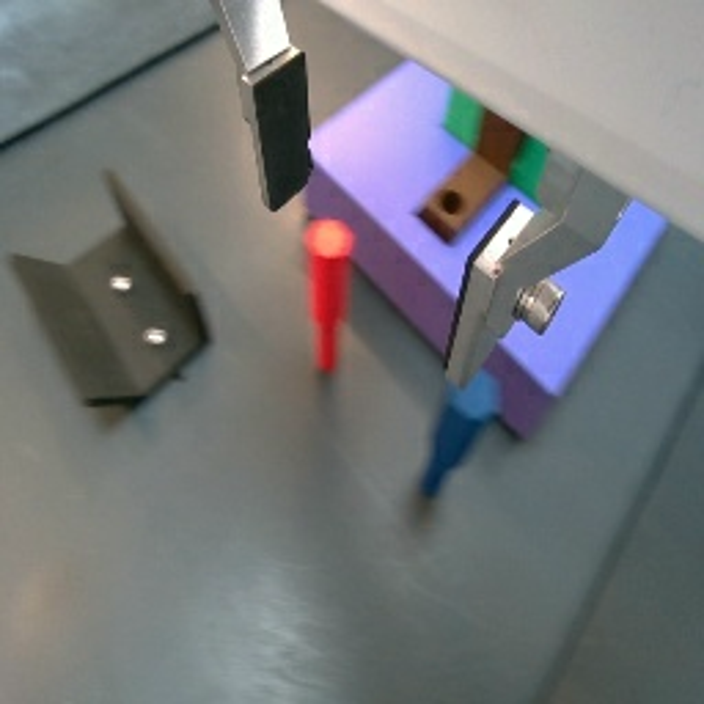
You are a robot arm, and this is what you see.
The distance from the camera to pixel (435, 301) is 298 mm.
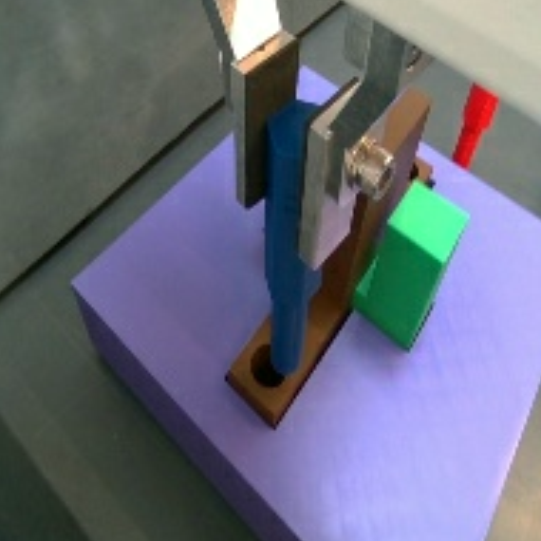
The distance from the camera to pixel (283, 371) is 206 mm.
